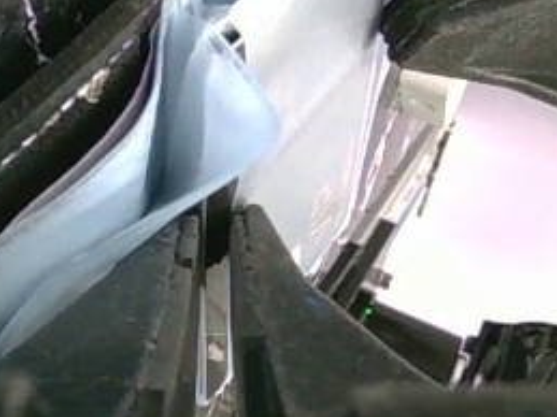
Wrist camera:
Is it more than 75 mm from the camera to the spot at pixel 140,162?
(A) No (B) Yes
B
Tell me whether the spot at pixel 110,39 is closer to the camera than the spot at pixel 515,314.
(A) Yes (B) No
A
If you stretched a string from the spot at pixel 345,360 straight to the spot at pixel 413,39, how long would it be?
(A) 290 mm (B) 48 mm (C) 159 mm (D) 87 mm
D
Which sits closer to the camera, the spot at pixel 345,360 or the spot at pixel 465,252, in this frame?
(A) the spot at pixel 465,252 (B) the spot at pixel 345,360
B
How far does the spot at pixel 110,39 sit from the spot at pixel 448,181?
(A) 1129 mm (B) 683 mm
B
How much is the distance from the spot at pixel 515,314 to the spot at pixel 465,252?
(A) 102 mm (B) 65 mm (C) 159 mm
B
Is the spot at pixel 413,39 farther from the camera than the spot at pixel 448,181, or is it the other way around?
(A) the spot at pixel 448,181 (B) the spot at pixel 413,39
A
